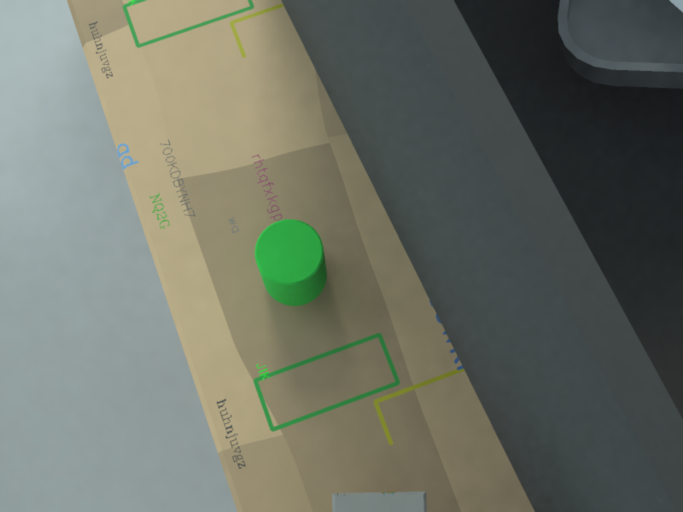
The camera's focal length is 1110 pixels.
The distance separating the cylinder @ (291,262) and the point at (633,325) is roughly 12.9 cm.
The point at (351,504) and the point at (400,401) sit about 10.3 cm from each other.
The depth of the point at (534,52) is 44.3 cm.
The z-distance from the camera to the point at (582,257) is 24.6 cm.
The direct distance between the point at (534,52) and the point at (438,313) works out to 11.4 cm.
From the camera, the point at (624,92) is more distant than the point at (351,504) by 12.9 cm.
Straight-line distance, the point at (582,257) to the point at (624,92): 21.0 cm.
